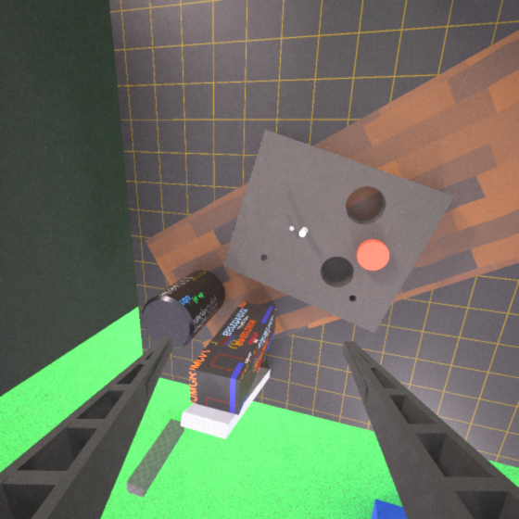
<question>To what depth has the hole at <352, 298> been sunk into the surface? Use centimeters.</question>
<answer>about 1.3 cm</answer>
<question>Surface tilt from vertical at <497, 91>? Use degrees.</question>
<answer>about 90 degrees</answer>
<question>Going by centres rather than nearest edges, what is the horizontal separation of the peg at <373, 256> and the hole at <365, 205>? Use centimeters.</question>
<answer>about 5.7 cm</answer>
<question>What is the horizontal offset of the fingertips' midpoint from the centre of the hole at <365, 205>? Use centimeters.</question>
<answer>about 7.1 cm</answer>
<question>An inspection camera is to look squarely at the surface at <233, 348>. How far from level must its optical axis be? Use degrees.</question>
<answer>about 0 degrees</answer>
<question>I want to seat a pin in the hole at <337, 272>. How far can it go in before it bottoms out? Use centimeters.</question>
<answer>about 2.8 cm</answer>
